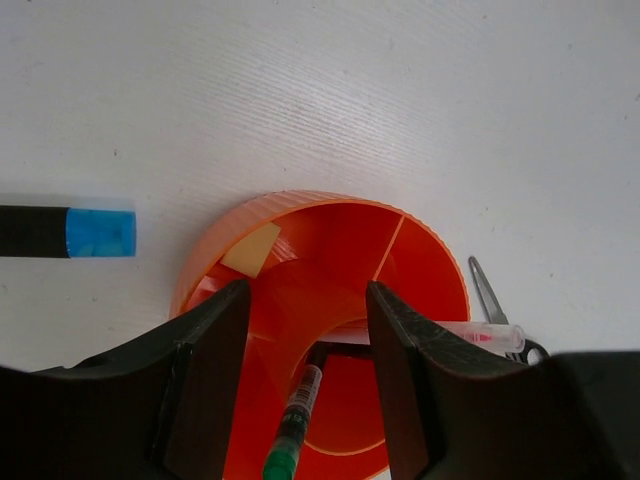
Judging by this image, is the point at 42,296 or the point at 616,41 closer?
the point at 42,296

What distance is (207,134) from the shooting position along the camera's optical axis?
8.98 inches

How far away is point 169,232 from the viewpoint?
23.1cm

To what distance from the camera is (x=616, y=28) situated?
0.319 meters

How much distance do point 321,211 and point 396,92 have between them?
10.2 cm

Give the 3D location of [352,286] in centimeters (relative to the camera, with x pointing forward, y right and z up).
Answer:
(19.1, 1.4, -2.0)

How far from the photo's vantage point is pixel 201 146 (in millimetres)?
228

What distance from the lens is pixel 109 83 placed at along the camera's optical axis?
206 millimetres

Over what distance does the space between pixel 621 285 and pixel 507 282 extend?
152mm

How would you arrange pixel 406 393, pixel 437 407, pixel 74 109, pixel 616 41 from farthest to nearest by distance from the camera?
pixel 616 41 → pixel 74 109 → pixel 406 393 → pixel 437 407

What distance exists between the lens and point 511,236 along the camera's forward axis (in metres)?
0.323

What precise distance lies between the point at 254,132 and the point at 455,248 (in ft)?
0.576

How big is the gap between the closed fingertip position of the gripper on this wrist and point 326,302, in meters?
0.024

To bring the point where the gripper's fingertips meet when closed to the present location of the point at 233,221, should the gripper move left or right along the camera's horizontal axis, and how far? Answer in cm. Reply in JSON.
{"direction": "left", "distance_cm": 3.6}

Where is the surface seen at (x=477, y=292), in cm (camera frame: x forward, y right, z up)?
(32.2, 12.8, -3.9)

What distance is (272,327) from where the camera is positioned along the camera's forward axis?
0.169 meters

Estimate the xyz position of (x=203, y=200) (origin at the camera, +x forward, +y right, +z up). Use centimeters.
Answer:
(23.5, -7.2, 2.7)

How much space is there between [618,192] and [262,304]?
35.5cm

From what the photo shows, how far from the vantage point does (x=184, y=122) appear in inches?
8.77

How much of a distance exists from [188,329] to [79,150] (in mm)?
166

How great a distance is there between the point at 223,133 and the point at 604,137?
32.4 cm

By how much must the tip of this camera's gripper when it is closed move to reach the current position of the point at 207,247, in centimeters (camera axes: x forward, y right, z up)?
(3.0, -4.7, 1.5)

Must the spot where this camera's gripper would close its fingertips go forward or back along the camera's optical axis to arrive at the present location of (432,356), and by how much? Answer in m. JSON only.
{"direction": "back", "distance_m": 0.074}

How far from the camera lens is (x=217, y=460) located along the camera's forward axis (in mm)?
104

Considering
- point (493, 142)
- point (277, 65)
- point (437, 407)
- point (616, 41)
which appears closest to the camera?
point (437, 407)

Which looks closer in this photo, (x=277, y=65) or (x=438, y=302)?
(x=438, y=302)

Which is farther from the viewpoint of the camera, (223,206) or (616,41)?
(616,41)
